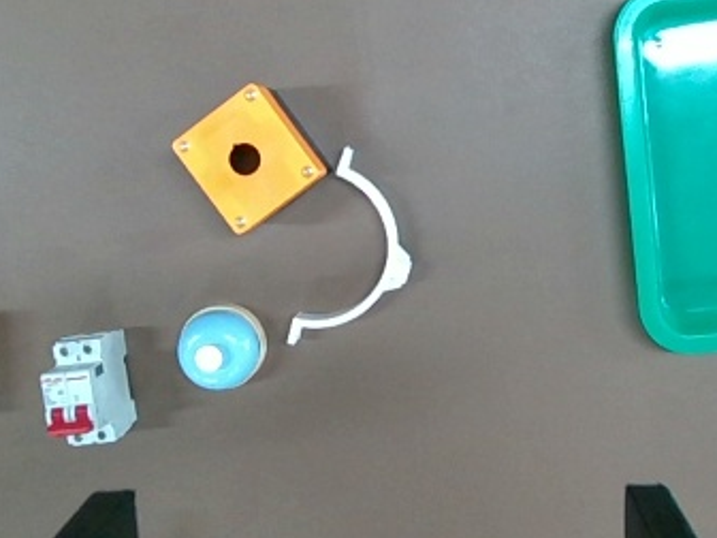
sensor-to-point at (7, 176) distance ... 26 inches
less depth (the point at (22, 359) vs the point at (639, 7)) ... the point at (639, 7)
the point at (112, 112) depth value ... 25 inches
estimated depth of the point at (308, 511) ... 26 inches
the point at (346, 41) depth estimate ... 24 inches
Euclidean distance the point at (7, 176) to the point at (639, 7) ... 19 inches
camera-to-point at (703, 370) distance ... 24 inches
